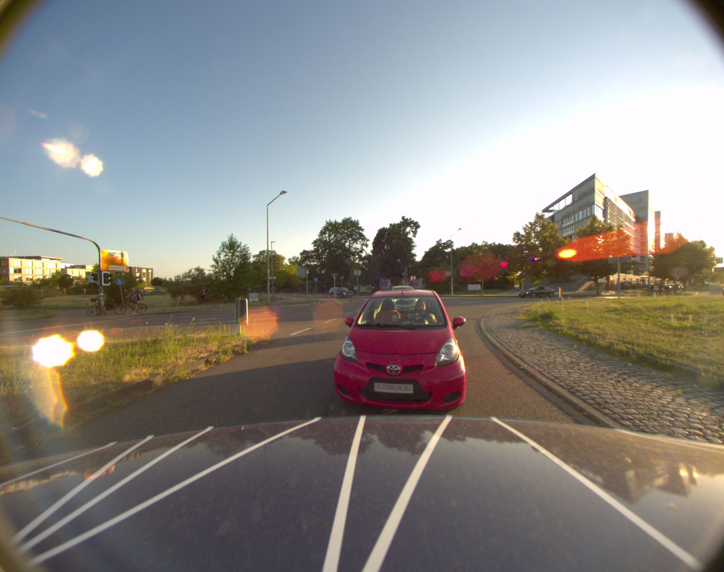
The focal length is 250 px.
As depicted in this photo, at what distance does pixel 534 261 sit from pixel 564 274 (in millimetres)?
4537

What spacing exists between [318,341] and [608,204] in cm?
9740

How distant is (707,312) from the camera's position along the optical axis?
9435 millimetres

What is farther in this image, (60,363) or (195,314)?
(195,314)

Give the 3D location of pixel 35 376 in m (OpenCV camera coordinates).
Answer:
(-5.78, 1.55, 4.49)

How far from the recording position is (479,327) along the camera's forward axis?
31.1 feet

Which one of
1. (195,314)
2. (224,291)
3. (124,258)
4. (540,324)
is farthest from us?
(224,291)

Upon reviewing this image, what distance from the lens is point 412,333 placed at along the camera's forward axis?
4367 mm

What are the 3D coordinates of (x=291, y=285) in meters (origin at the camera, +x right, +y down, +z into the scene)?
(-21.70, -1.18, 76.81)

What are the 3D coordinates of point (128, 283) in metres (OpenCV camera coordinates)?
(-23.08, -0.53, 24.97)

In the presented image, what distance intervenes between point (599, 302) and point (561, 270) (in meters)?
26.1

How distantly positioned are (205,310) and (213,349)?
52.7ft

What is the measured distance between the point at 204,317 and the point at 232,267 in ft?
49.6

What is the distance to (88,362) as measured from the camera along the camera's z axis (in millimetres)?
5328

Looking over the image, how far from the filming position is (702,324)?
24.0 feet

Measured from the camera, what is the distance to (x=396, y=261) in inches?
2035

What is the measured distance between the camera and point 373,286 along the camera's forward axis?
5156 centimetres

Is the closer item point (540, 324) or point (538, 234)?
point (540, 324)

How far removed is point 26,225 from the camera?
45.9 ft

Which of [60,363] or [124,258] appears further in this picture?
[124,258]

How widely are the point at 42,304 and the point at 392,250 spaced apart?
44.9 metres

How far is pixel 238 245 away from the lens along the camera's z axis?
29522mm

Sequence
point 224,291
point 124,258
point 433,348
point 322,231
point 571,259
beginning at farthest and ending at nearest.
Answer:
1. point 322,231
2. point 571,259
3. point 224,291
4. point 124,258
5. point 433,348
